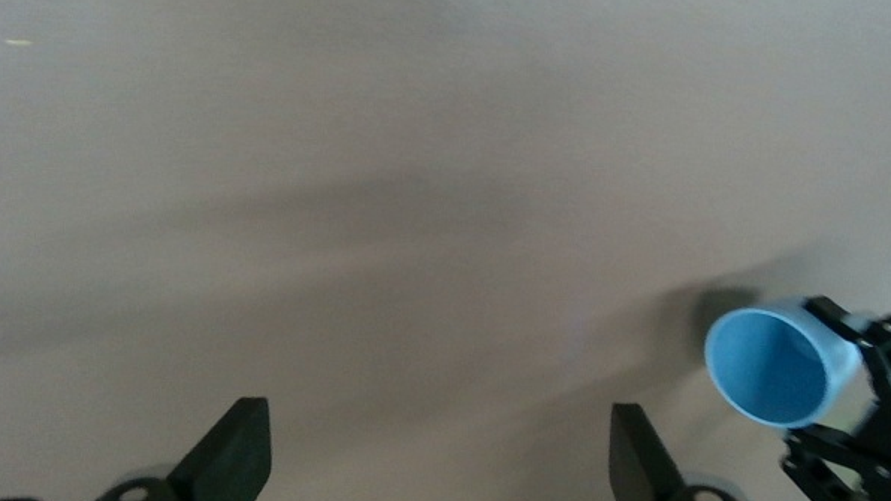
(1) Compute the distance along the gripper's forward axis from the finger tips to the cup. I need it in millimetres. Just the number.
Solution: 277
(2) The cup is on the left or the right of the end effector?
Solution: right
